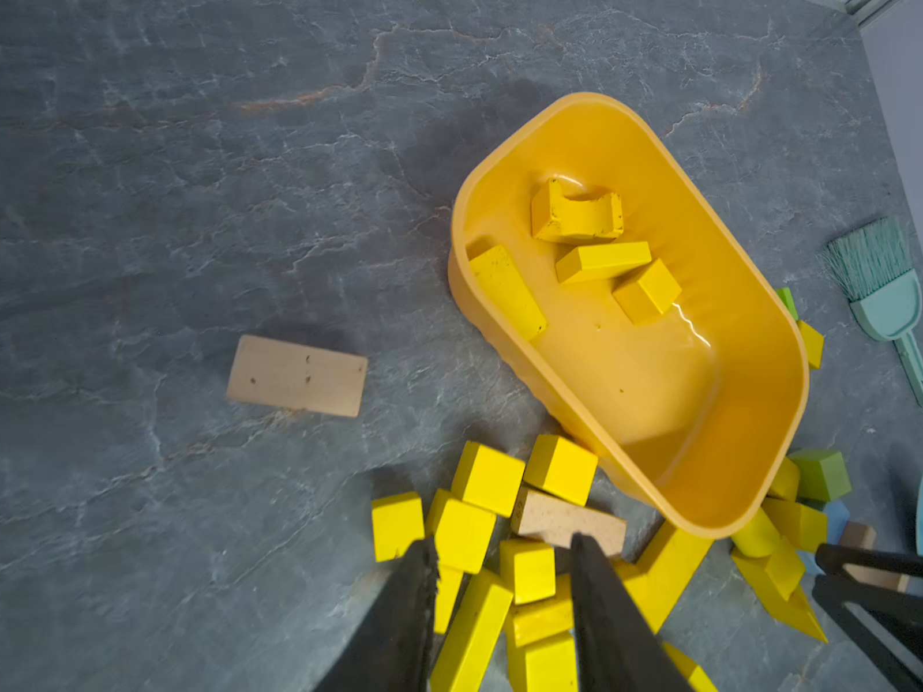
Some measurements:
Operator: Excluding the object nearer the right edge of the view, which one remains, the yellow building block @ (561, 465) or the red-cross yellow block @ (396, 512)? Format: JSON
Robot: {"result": "the red-cross yellow block"}
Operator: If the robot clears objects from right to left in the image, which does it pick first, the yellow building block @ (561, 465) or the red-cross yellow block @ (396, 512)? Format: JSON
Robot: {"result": "the yellow building block"}
